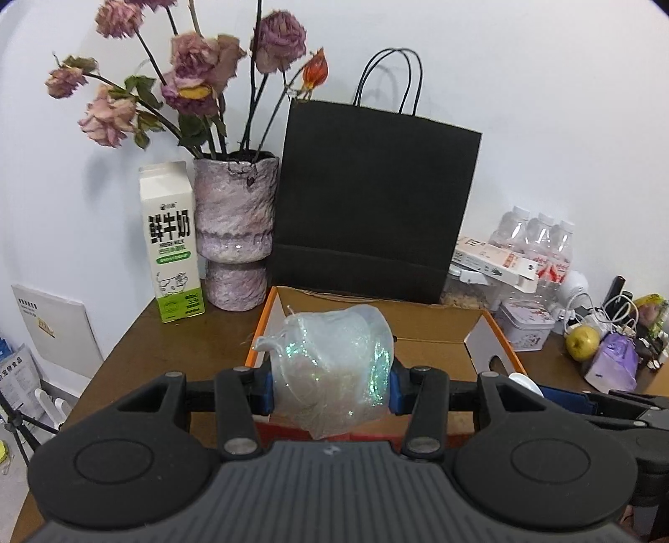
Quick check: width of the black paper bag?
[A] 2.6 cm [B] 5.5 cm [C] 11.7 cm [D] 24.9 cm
[D]
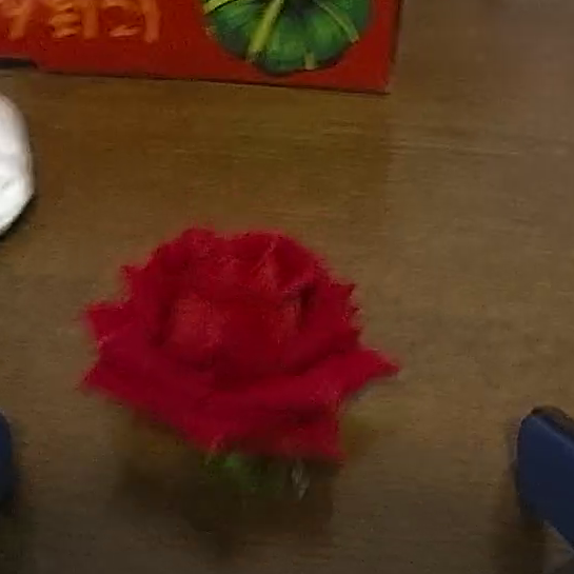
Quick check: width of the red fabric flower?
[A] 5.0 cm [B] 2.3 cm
[A]
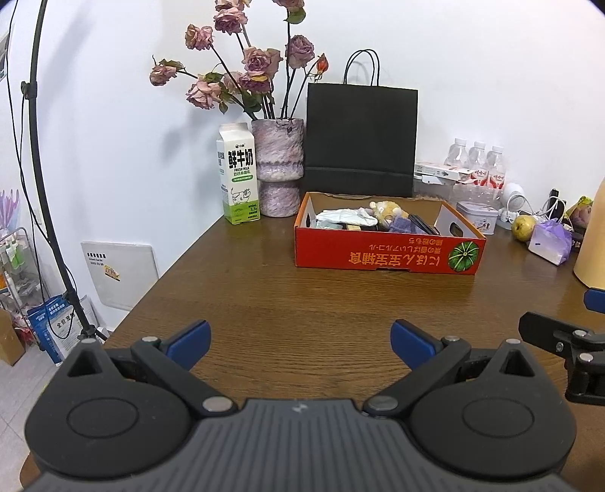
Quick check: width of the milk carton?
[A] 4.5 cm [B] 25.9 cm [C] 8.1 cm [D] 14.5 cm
[C]
